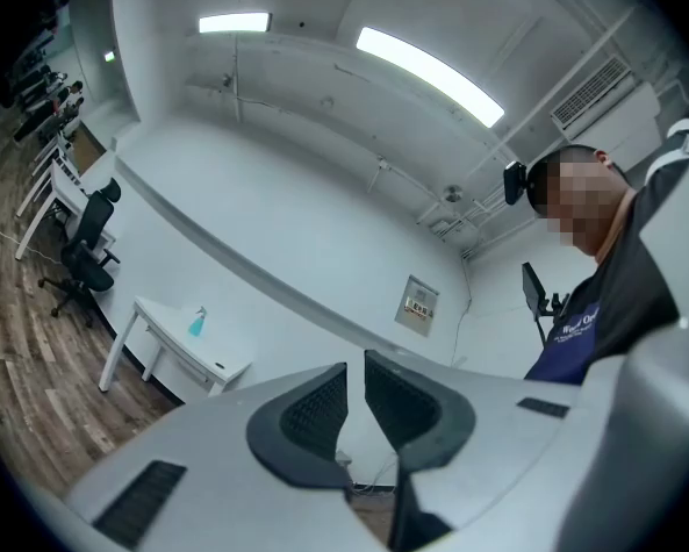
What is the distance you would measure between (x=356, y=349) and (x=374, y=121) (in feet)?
8.087

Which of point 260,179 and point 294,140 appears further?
point 294,140

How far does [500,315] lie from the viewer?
1.435 meters

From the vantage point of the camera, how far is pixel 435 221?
6.819ft

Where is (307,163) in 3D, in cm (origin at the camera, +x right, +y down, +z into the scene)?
(-48.2, -142.5, 195.3)

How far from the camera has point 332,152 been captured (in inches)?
76.26

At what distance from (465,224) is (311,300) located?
2030 millimetres

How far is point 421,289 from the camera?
184.6 cm

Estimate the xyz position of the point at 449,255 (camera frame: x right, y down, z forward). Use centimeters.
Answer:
(143.4, -27.7, 217.0)

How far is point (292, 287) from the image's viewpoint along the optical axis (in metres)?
1.453

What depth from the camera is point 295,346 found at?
145.7 centimetres

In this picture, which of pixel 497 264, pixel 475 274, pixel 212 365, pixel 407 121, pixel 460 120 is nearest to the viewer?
pixel 212 365

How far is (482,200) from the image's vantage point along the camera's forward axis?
155.4 cm

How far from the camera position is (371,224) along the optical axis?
1.916 m

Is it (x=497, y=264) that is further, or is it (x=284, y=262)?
(x=497, y=264)

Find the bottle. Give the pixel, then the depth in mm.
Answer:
[198, 322], 1030 mm

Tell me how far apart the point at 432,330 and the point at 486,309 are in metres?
0.709

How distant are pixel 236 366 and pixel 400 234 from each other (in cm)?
204.5
